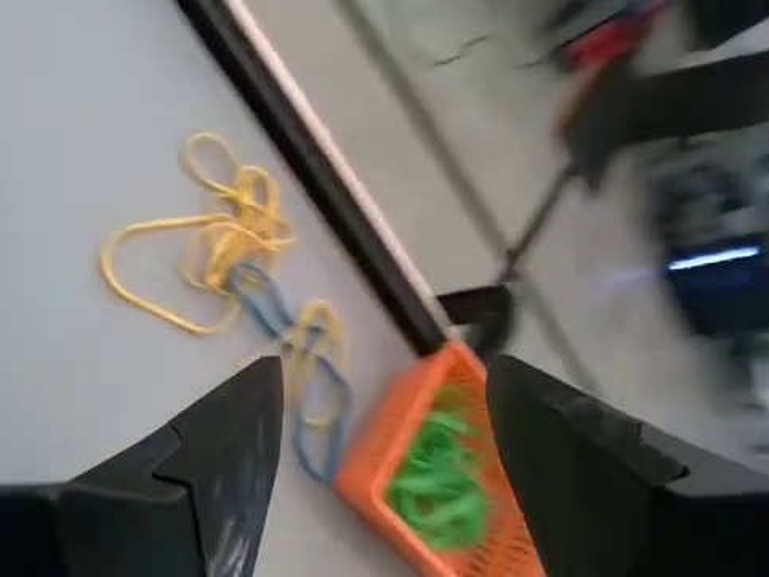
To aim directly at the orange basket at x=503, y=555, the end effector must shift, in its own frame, down.
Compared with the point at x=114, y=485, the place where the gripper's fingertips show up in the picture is higher.
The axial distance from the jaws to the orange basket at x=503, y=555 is 16.5 centimeters.
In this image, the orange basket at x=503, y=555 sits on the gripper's right.
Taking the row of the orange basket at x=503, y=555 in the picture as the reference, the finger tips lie above it.
